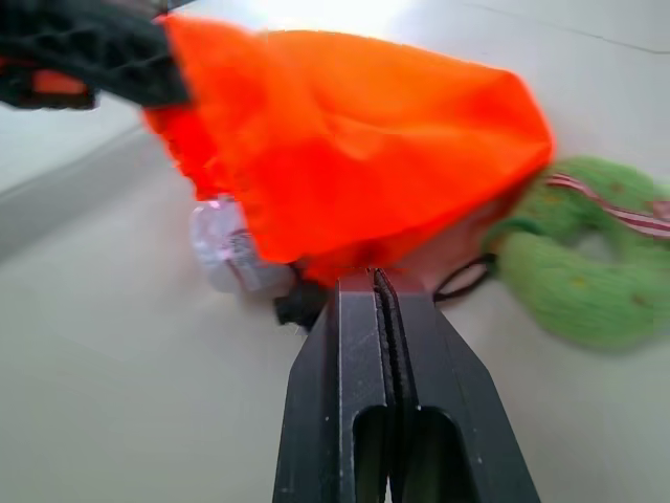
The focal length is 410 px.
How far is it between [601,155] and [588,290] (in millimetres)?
88

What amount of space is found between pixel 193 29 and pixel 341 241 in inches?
3.22

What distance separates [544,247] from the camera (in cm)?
14.0

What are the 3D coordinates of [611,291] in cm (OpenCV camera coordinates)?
(8.5, 1.2, 12.4)

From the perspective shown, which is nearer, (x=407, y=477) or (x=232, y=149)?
(x=407, y=477)

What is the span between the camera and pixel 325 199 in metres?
0.12

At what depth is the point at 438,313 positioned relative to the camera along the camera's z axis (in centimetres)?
7.2

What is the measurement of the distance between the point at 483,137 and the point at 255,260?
100mm

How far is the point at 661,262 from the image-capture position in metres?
0.13

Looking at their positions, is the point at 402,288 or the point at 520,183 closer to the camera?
the point at 402,288

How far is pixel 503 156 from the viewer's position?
0.526ft

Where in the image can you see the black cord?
(462, 279)

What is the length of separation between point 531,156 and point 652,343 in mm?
79

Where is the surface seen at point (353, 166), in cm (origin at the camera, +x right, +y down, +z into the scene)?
(0.7, -2.6, 12.5)

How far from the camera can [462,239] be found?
0.17 meters

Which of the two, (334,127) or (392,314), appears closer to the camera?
(392,314)

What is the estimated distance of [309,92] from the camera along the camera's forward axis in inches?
5.42

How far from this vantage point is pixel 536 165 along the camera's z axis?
0.546 ft
